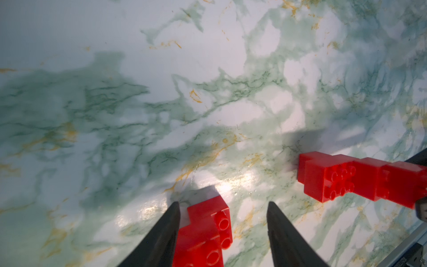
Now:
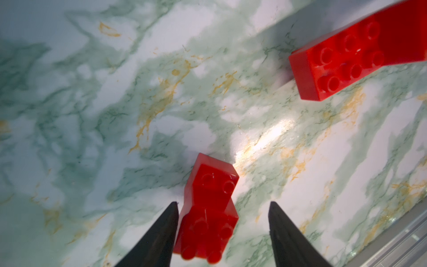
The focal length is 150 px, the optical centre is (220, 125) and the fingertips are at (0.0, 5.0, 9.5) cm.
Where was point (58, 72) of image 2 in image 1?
[145, 110]
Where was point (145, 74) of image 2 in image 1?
[204, 134]
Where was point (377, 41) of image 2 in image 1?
[354, 176]
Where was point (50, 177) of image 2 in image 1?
[82, 195]
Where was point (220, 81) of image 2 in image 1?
[250, 157]
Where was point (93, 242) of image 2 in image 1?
out of view
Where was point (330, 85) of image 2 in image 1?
[331, 195]
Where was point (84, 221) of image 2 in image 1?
[85, 251]
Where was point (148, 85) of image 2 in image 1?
[203, 143]
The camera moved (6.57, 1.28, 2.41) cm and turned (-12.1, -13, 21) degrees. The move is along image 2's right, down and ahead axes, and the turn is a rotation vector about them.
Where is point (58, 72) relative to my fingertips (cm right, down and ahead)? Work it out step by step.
Match in image 1: (145, 110)
Lens distortion: small
With the camera's turn undone = (145, 110) rotated by (12.1, 13, -21) degrees = (176, 101)
Parallax in x = 176 - 58 = 118 px
Pixels from centre = 176 - 220 = -44 px
Depth = (focal length × move right - pixels from centre × move ahead) / parallax = (150 × 6.57 - (-44) × 2.41) / 118 = (985.5 - (-106.04)) / 118 = 1091.54 / 118 = 9.3 cm
Right of the camera ≈ -10.1 cm
Down from the camera ≈ -3.1 cm
Offset = (right, down, depth) - fingertips = (-10.1, -3.1, 9.3) - (0.0, 5.0, 9.5) = (-10.1, -8.1, -0.2) cm
Between the fingers? no
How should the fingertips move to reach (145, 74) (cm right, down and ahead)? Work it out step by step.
Match in image 1: (204, 134)
Lens distortion: small
With the camera's turn undone = (204, 134) rotated by (12.1, 13, -21) degrees = (236, 102)
Parallax in x = 236 - 145 = 91 px
Pixels from centre = 236 - 220 = 16 px
Depth = (focal length × move right - pixels from centre × move ahead) / parallax = (150 × 6.57 - 16 × 2.41) / 91 = (985.5 - 38.56) / 91 = 946.94 / 91 = 10.4 cm
Right of the camera = (x - centre x) × depth / focal length = (145 - 220) × 10.4 / 150 = -5.2 cm
Down from the camera = (y - centre y) × depth / focal length = (74 - 125) × 10.4 / 150 = -3.5 cm
Offset = (right, down, depth) - fingertips = (-5.2, -3.5, 10.4) - (0.0, 5.0, 9.5) = (-5.2, -8.5, 0.9) cm
Between the fingers? no
